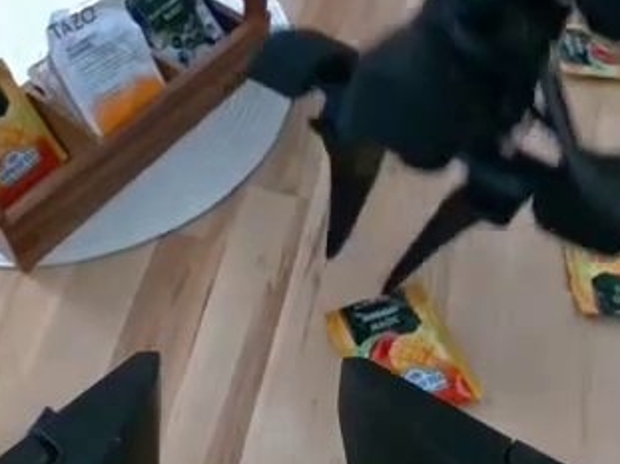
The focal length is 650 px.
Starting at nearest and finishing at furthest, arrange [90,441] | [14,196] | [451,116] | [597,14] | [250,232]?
[90,441], [597,14], [451,116], [14,196], [250,232]

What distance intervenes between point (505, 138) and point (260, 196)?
186mm

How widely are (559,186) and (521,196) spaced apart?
0.051 feet

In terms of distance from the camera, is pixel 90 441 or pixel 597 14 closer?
pixel 90 441

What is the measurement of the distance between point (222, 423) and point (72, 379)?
9.1 centimetres

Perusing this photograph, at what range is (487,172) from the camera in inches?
11.89

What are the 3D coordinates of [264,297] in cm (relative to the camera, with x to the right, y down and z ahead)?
(-3.0, 4.1, 40.0)

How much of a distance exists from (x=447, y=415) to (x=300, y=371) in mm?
298

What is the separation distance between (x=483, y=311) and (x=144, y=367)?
34.7cm

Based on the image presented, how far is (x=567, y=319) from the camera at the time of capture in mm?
419

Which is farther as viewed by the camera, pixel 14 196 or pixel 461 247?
pixel 461 247

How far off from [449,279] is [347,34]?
0.226m

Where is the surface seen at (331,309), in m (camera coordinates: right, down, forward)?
(0.012, 0.048, 0.402)

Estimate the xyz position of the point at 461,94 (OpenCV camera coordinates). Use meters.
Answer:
(0.057, -0.053, 0.269)

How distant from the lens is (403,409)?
0.085 meters

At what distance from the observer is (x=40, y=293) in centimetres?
38.1

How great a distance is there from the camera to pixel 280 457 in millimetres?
348

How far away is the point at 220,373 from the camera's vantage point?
36.9 centimetres

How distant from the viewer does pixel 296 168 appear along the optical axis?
458mm

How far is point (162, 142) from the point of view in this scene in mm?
439

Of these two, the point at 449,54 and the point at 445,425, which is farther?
the point at 449,54

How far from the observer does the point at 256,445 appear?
1.145 ft

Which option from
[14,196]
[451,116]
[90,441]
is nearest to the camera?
[90,441]
